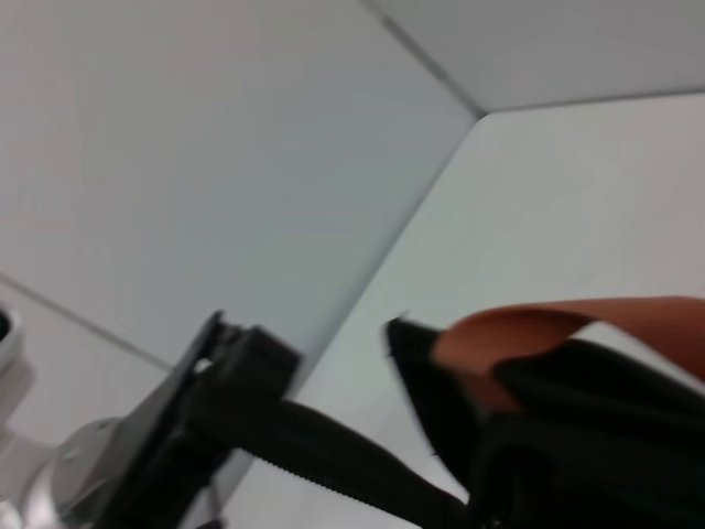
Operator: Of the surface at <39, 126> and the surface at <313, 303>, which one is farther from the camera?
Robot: surface at <313, 303>
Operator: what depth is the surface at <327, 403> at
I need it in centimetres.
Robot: 67.6
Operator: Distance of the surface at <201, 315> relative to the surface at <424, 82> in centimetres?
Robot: 36.8
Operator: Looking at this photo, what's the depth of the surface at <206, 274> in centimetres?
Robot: 72.3
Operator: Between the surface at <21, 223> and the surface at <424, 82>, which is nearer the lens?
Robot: surface at <21, 223>
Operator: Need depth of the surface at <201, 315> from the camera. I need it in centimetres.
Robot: 72.9
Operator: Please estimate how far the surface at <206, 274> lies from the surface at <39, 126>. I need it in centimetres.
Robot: 21.5
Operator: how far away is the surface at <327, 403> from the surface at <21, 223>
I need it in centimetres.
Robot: 34.3
